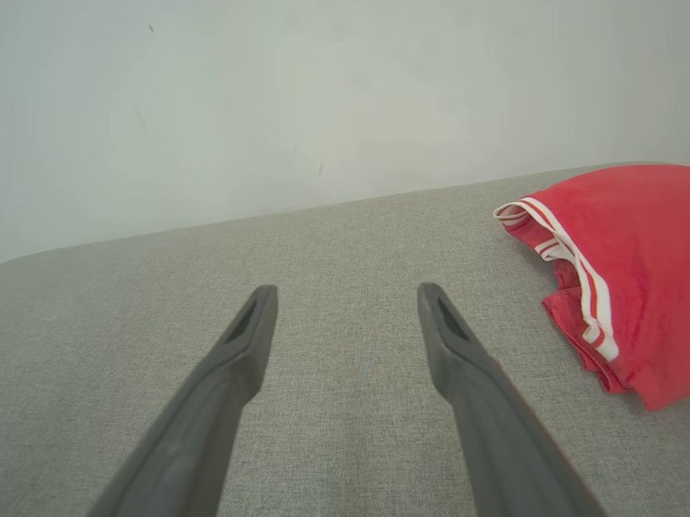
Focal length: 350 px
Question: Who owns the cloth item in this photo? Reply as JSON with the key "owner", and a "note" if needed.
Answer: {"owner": null, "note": "The photo can't show who owns it."}

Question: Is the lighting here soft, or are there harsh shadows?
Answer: Soft, without harsh shadows.

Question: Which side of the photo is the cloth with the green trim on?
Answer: The right, but its trim is mainly white.

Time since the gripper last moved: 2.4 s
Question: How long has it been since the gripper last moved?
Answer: The gripper last moved 2.4 s ago.

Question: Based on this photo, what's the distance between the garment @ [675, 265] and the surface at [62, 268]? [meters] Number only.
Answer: 0.603

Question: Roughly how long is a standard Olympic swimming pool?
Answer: About 50 metres.

